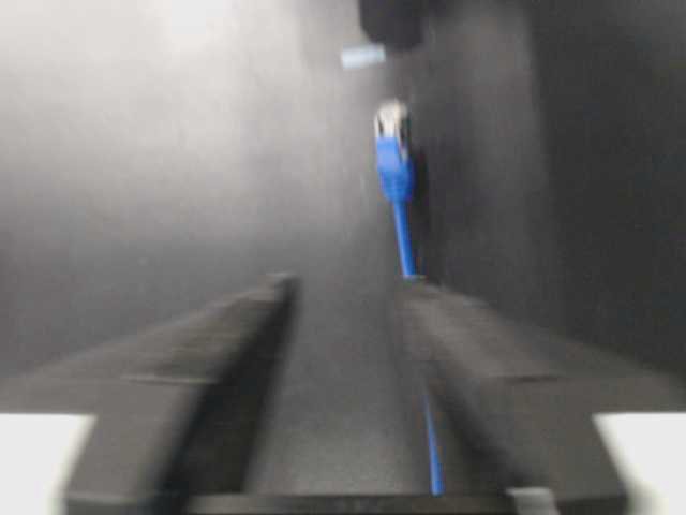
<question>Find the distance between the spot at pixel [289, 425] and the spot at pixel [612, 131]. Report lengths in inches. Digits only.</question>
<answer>6.4</answer>
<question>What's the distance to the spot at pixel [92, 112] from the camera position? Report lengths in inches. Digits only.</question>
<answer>11.9</answer>
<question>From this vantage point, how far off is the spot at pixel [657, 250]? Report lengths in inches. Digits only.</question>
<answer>9.8</answer>
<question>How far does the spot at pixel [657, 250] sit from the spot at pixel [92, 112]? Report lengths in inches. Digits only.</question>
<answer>9.3</answer>
